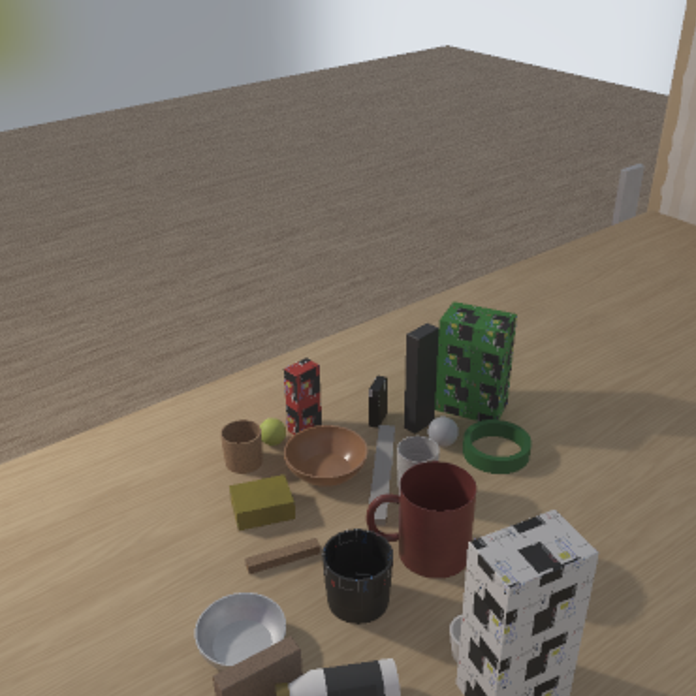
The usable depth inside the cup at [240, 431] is 2 inches.
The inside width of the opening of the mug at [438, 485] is 3 inches.
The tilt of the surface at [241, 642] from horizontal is 0°.
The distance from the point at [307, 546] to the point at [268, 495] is 4 inches.
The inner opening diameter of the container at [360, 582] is 3 inches.
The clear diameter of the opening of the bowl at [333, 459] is 4 inches.
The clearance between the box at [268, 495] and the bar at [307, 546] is 2 inches.
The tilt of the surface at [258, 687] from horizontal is 90°.
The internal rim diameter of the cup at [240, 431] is 2 inches.
